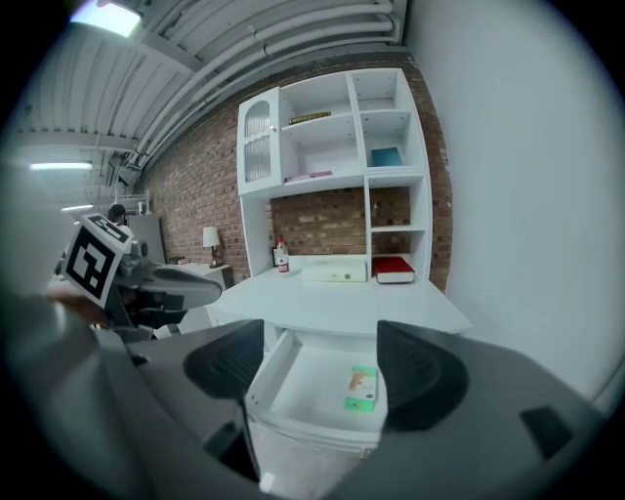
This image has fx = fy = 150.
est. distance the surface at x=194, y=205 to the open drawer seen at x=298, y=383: 192.8 cm
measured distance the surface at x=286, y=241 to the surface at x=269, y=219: 23.5 cm
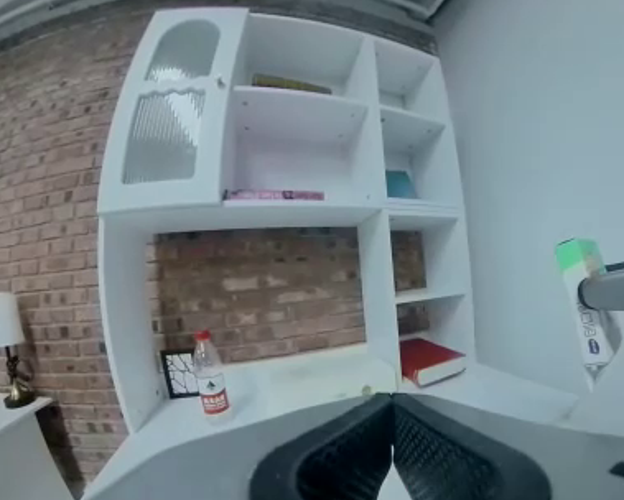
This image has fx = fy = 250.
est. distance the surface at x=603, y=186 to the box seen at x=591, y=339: 79.2 cm
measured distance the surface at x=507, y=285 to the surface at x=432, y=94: 85.0 cm
